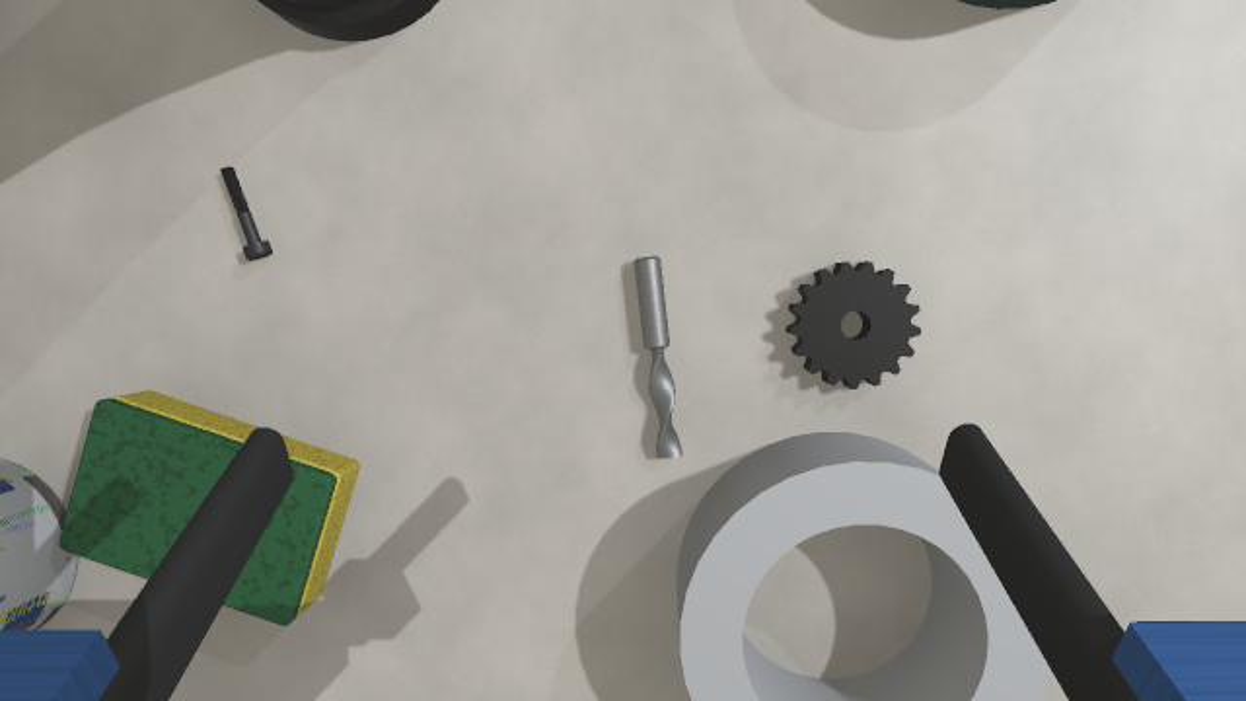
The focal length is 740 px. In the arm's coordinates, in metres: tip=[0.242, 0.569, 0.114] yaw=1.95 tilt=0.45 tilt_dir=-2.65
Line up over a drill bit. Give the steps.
Drill bit: at (657, 347)
Spot straight below the gripper: (640, 363)
Error right in the picture ≈ 0.007 m
Error up in the picture ≈ 0.007 m
Picture right, in the arm's axes = (cos(yaw), sin(yaw)) = (cos(1.95), sin(1.95)) = (-0.370, 0.929)
Picture up, in the arm's axes = (-sin(yaw), cos(yaw)) = (-0.929, -0.370)
Move = error right × picture right + error up × picture up = 0.007 × (-0.370, 0.929) + 0.007 × (-0.929, -0.370) = (-0.009, 0.004) m
New position = tip + move = (0.242, 0.569) + (-0.009, 0.004) = (0.233, 0.573) m
Length of the move = √((-0.009)² + 0.004²) = 0.010 m
Lined up to begin with (within 0.02 m)? 0.010 < 0.02, so yes
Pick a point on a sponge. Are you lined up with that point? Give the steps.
Sponge: at (170, 476)
Spot straight below the gripper: (640, 363)
Error right in the picture ≈ -0.164 m
Error up in the picture ≈ -0.037 m
Picture right, in the arm's axes = (cos(yaw), sin(yaw)) = (cos(1.95), sin(1.95)) = (-0.370, 0.929)
Picture up, in the arm's axes = (-sin(yaw), cos(yaw)) = (-0.929, -0.370)
Move = error right × picture right + error up × picture up = -0.164 × (-0.370, 0.929) + (-0.037) × (-0.929, -0.370) = (0.095, -0.139) m
New position = tip + move = (0.242, 0.569) + (0.095, -0.139) = (0.337, 0.430) m
Length of the move = √(0.095² + (-0.139)²) = 0.168 m
Lined up (within 0.02 m)? 0.168 ≥ 0.02, so no
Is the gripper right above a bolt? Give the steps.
Bolt: at (246, 219)
Spot straight below the gripper: (640, 363)
Error right in the picture ≈ -0.144 m
Error up in the picture ≈ 0.054 m
Picture right, in the arm's axes = (cos(yaw), sin(yaw)) = (cos(1.95), sin(1.95)) = (-0.370, 0.929)
Picture up, in the arm's axes = (-sin(yaw), cos(yaw)) = (-0.929, -0.370)
Move = error right × picture right + error up × picture up = -0.144 × (-0.370, 0.929) + 0.054 × (-0.929, -0.370) = (0.003, -0.154) m
New position = tip + move = (0.242, 0.569) + (0.003, -0.154) = (0.245, 0.415) m
Length of the move = √(0.003² + (-0.154)²) = 0.154 m
Lined up (within 0.02 m)? 0.154 ≥ 0.02, so no
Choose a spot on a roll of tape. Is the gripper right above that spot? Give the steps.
Roll of tape: at (816, 497)
Spot straight below the gripper: (640, 363)
Error right in the picture ≈ 0.056 m
Error up in the picture ≈ -0.037 m
Picture right, in the arm's axes = (cos(yaw), sin(yaw)) = (cos(1.95), sin(1.95)) = (-0.370, 0.929)
Picture up, in the arm's axes = (-sin(yaw), cos(yaw)) = (-0.929, -0.370)
Move = error right × picture right + error up × picture up = 0.056 × (-0.370, 0.929) + (-0.037) × (-0.929, -0.370) = (0.014, 0.066) m
New position = tip + move = (0.242, 0.569) + (0.014, 0.066) = (0.256, 0.635) m
Length of the move = √(0.014² + 0.066²) = 0.067 m
Lined up (within 0.02 m)? 0.067 ≥ 0.02, so no
